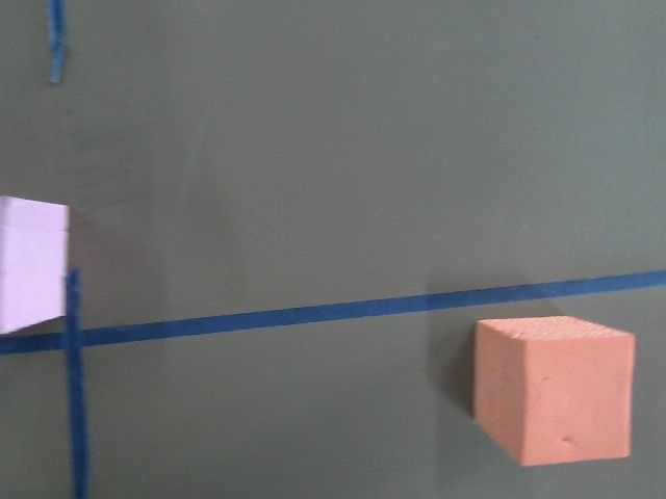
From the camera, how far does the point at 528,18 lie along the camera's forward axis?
0.30 metres

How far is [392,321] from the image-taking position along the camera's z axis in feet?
0.95

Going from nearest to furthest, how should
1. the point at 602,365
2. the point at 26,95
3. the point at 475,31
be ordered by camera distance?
the point at 602,365 → the point at 26,95 → the point at 475,31

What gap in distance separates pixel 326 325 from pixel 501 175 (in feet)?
0.46

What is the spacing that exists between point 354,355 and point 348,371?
0.01 metres

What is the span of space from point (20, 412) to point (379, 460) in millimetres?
205

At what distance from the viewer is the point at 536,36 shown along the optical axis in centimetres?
29.8

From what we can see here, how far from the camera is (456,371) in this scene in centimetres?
29.4

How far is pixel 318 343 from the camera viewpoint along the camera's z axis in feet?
0.93

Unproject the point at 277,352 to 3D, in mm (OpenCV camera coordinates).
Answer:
(-33, 59, 283)

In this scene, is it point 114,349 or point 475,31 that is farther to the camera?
point 475,31

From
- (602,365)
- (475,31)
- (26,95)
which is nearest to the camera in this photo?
(602,365)

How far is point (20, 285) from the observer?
0.24 meters

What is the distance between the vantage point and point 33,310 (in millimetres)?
247

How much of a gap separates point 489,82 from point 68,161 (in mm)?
250

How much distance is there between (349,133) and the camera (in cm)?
28.6

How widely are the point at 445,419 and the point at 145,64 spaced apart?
0.27 meters

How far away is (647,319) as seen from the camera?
307mm

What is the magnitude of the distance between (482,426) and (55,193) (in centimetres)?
27.8

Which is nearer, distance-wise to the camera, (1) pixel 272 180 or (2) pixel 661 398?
(1) pixel 272 180

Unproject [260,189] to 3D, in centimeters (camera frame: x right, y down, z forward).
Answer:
(-4.2, -3.6, 28.1)

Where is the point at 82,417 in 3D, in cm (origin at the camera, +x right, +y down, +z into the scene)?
(-14.1, 9.3, 27.1)

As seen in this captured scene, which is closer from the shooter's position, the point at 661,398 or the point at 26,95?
the point at 26,95
